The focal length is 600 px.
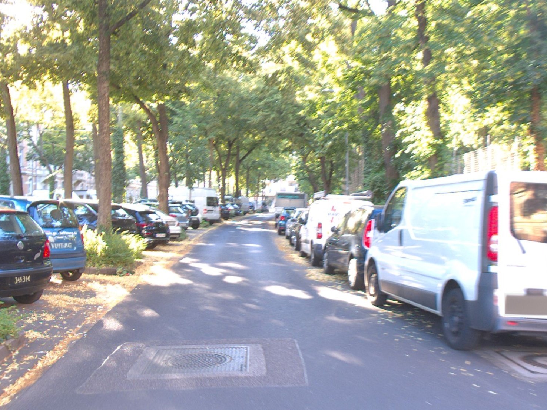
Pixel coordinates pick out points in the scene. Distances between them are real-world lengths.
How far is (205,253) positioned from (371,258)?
11.3 m

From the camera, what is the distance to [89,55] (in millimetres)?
16644

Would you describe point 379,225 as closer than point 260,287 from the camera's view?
Yes

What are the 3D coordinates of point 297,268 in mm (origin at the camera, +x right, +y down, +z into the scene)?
(641, 1610, 15926)

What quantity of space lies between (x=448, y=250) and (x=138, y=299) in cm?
580

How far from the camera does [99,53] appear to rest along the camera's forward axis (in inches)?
575

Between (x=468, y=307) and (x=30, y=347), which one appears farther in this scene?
(x=30, y=347)

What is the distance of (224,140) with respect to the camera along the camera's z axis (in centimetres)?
5473

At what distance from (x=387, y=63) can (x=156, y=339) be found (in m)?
11.7

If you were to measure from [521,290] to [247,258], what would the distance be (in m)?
13.0

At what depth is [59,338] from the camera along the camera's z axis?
753 centimetres

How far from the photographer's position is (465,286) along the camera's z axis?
6.55m

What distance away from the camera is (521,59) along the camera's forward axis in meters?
15.7

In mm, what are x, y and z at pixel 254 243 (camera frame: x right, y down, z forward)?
(-804, 1594, 25802)

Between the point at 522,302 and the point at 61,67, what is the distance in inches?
684

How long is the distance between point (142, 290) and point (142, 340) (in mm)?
4462

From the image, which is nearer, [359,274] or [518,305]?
[518,305]

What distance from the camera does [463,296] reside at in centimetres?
671

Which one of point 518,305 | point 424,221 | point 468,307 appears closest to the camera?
point 518,305

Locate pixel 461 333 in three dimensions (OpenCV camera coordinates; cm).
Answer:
(214, 140, 675)

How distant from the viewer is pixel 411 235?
26.9 feet

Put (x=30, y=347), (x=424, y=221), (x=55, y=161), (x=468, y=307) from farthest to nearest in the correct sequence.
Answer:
1. (x=55, y=161)
2. (x=424, y=221)
3. (x=30, y=347)
4. (x=468, y=307)

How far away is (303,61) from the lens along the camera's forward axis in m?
14.6
